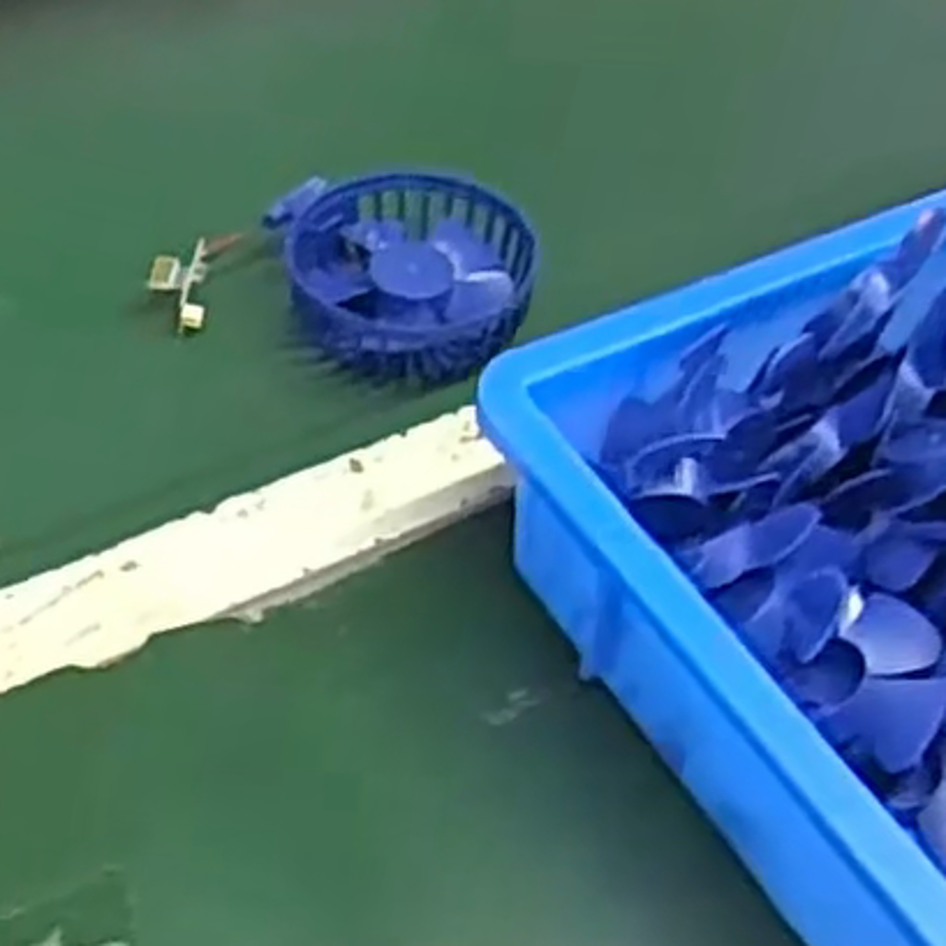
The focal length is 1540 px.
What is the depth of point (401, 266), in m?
0.55
